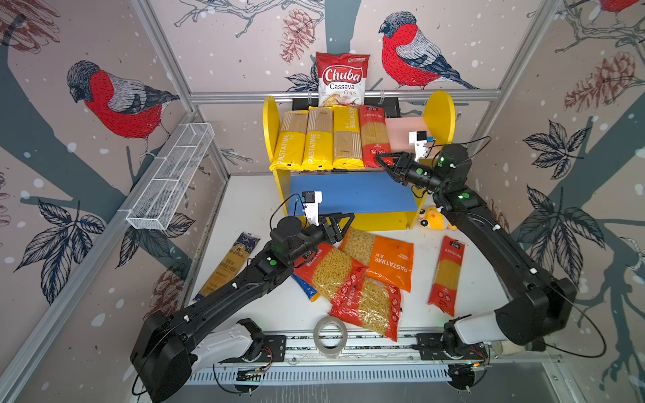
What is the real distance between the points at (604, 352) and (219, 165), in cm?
133.1
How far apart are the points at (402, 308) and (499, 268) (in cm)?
43.0
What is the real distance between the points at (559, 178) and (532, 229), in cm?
19.7
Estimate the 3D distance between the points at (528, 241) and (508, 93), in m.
0.55
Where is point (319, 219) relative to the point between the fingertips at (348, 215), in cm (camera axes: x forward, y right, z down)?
-5.3, -7.8, 0.5
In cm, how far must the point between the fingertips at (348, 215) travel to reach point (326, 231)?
11.0
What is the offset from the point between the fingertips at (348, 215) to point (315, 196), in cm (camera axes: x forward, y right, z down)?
-5.6, -9.0, -5.5
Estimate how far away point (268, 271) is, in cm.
54.7
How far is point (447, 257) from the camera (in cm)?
91.7
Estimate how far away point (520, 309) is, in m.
0.42
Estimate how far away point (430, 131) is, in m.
0.80
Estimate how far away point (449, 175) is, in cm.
55.4
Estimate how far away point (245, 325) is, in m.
0.65
